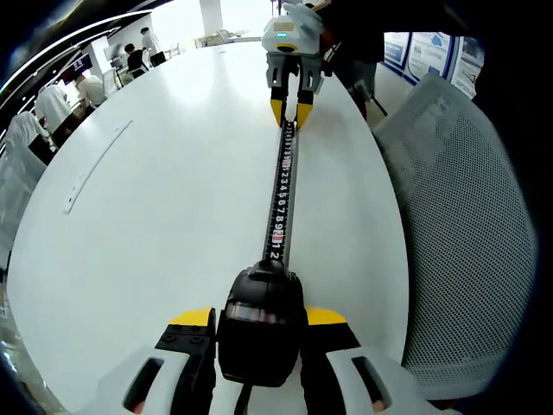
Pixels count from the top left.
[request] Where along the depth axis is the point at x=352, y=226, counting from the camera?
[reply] 18.9 centimetres
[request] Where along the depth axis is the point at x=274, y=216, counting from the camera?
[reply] 18.9 centimetres
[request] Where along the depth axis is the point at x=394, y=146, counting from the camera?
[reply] 25.0 centimetres
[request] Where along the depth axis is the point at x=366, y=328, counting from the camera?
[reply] 13.7 centimetres
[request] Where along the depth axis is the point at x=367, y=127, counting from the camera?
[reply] 28.6 centimetres
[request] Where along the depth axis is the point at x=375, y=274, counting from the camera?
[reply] 16.3 centimetres
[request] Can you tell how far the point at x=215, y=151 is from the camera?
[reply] 24.6 centimetres
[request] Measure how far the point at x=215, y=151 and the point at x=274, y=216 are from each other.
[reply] 13.8 centimetres
